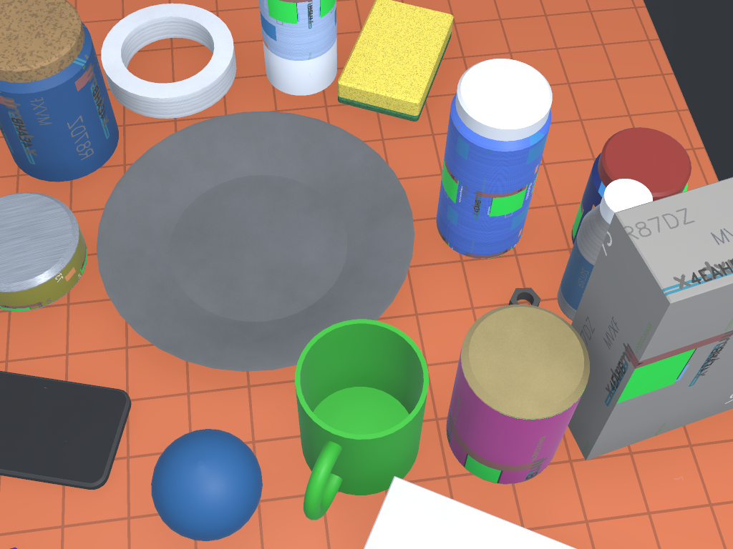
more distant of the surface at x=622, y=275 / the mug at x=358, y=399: The mug at x=358, y=399.
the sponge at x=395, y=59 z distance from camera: 80.5cm.
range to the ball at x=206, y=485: 56.7cm.
